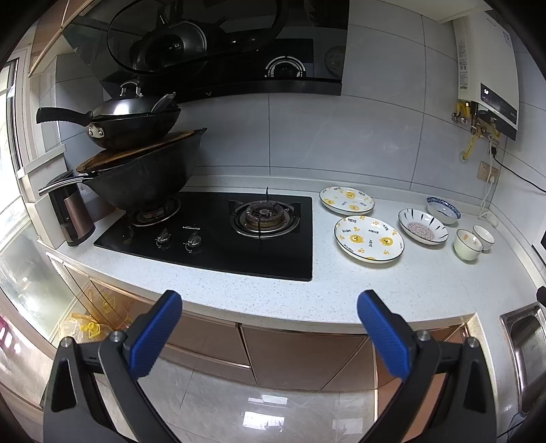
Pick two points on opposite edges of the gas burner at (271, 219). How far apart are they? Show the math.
Real span ≈ 20.1 cm
Edges: (230, 219), (299, 219)
Span in the image = 299 - 230 = 69 px
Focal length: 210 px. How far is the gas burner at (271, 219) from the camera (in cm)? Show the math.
Depth = focal length * real span / span in the image = 210 * 20.1 / 69 = 61.2 cm
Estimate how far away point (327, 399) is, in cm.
76.5
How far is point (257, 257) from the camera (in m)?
0.487
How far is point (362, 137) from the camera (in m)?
0.651
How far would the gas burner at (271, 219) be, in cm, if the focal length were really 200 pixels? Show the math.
Depth = focal length * real span / span in the image = 200 * 20.1 / 69 = 58.3 cm
